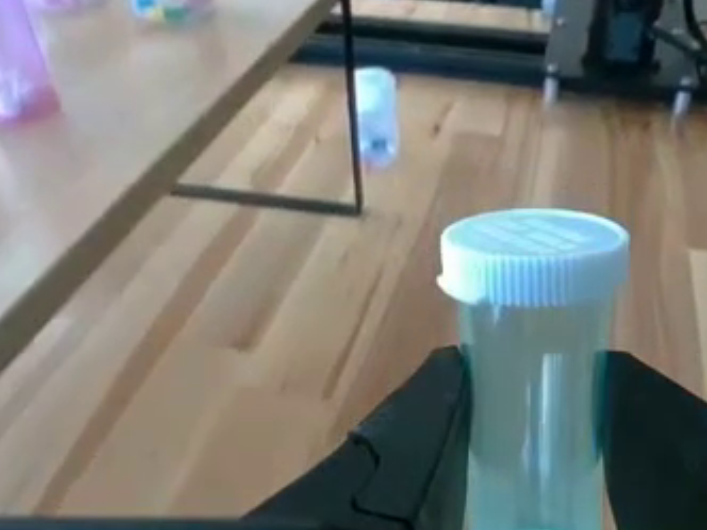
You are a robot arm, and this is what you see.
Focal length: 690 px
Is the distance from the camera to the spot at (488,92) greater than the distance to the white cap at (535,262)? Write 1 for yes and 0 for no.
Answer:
1
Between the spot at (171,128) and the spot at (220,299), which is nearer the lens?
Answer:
The spot at (171,128).
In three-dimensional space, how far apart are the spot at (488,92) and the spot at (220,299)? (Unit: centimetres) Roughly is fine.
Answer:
29 cm.
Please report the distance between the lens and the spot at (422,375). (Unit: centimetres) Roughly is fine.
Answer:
9 cm.
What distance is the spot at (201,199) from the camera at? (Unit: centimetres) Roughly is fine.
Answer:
46 cm.
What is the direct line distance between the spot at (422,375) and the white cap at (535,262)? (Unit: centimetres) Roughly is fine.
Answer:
2 cm.
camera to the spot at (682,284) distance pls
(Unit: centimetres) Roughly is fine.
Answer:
36 cm.
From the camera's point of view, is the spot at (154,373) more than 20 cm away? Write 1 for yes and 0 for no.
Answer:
1
